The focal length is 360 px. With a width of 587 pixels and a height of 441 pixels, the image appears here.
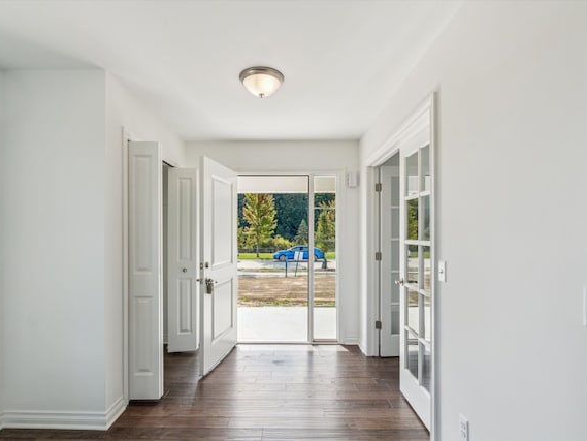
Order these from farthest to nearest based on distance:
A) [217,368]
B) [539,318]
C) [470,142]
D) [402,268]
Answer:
[217,368]
[402,268]
[470,142]
[539,318]

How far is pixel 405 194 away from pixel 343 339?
88.3 inches

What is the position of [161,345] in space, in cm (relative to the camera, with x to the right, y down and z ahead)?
(-107, 101, 288)

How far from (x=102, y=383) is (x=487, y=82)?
2.87 m

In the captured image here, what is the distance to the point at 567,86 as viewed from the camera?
1106mm

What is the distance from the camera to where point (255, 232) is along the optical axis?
1149 cm

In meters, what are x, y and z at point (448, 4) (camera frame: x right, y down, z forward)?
(0.75, -1.05, 1.76)

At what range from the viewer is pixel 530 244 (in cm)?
129

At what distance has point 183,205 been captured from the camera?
4.00m

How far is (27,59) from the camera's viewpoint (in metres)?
2.29

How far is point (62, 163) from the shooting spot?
2.46 meters

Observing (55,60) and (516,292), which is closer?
(516,292)

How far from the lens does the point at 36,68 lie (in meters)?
2.42

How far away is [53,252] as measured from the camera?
2.45 m

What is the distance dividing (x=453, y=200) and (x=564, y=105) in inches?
32.5

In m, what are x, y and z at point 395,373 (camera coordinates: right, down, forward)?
(0.98, 1.46, 3.47)

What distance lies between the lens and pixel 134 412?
266 centimetres

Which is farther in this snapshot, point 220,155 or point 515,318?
point 220,155

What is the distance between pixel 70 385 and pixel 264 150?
3102mm

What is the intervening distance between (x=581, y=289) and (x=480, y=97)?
931 millimetres

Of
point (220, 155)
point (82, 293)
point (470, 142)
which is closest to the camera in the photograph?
point (470, 142)

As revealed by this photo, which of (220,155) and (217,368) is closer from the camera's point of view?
(217,368)

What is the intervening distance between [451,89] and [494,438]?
165 cm
